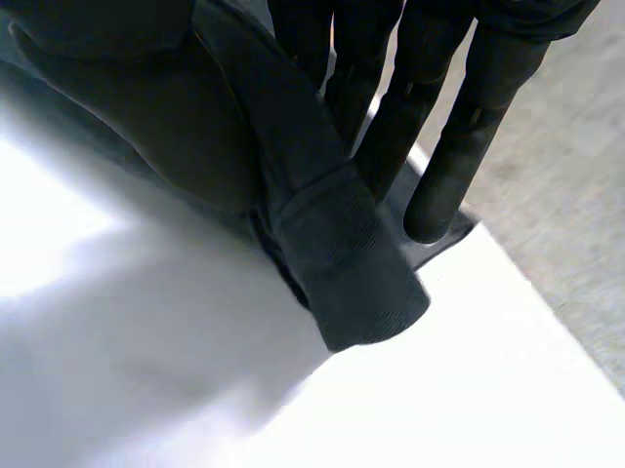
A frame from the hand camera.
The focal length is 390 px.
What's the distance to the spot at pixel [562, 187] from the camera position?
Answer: 48.8 cm
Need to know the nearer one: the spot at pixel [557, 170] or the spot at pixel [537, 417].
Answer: the spot at pixel [537, 417]
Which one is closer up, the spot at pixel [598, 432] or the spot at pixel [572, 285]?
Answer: the spot at pixel [598, 432]
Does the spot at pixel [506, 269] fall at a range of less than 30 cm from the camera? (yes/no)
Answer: no
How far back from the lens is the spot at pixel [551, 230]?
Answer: 50.4 cm
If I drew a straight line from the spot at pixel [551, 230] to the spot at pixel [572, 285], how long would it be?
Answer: 7.7 cm
